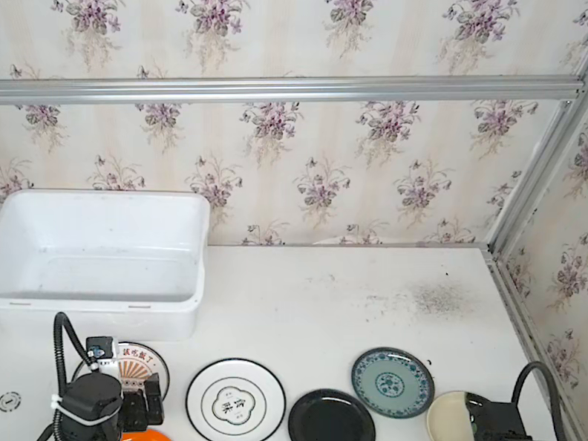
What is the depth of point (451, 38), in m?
0.959
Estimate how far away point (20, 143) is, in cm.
111.0
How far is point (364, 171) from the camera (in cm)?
116.2
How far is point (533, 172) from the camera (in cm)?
112.8
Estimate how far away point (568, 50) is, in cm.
96.1
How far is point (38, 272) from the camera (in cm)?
118.2
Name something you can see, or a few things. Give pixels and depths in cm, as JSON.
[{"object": "blue floral green plate", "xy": [395, 384], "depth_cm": 101.1}, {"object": "aluminium frame top bar", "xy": [557, 85], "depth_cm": 99.1}, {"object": "white plastic bin", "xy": [125, 266], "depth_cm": 119.8}, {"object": "white plate black flower outline", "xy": [236, 402], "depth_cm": 97.5}]
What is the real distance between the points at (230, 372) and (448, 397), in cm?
39.7
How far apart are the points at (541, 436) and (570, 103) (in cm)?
61.7
